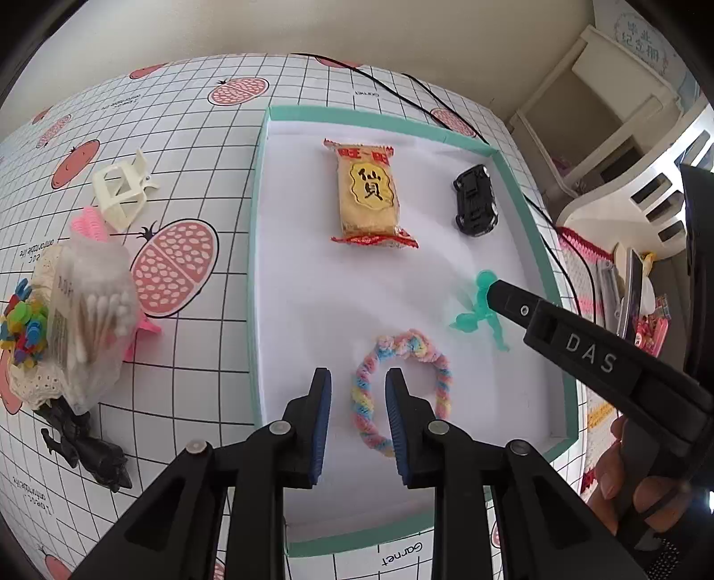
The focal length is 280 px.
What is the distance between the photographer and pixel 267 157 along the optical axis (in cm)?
18.0

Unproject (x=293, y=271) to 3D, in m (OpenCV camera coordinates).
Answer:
(-0.038, -0.021, 0.162)

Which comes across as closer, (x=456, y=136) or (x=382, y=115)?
(x=382, y=115)

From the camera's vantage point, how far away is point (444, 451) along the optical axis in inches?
2.68

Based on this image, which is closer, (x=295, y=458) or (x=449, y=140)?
(x=295, y=458)

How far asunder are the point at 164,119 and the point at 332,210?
0.213m

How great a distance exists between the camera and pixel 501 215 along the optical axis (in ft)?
0.766

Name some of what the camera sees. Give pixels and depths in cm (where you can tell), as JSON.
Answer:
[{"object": "pink clip", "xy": [92, 228]}, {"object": "yellow rice-cracker packet", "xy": [368, 192], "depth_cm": 15.9}, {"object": "black toy car", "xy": [475, 201], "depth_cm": 19.6}]

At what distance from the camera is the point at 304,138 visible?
19.4 centimetres

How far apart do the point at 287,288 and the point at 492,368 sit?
152 mm

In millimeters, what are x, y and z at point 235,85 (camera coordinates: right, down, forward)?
(-133, -246, 207)

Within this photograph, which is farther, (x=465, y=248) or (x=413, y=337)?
(x=465, y=248)

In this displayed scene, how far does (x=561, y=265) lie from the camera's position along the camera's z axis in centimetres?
24.9

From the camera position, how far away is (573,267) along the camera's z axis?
0.266m

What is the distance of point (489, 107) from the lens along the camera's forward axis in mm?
383

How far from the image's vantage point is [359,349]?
0.522ft

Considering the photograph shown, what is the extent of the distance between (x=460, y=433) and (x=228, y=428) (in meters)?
0.120

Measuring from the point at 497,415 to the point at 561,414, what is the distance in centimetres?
7.3
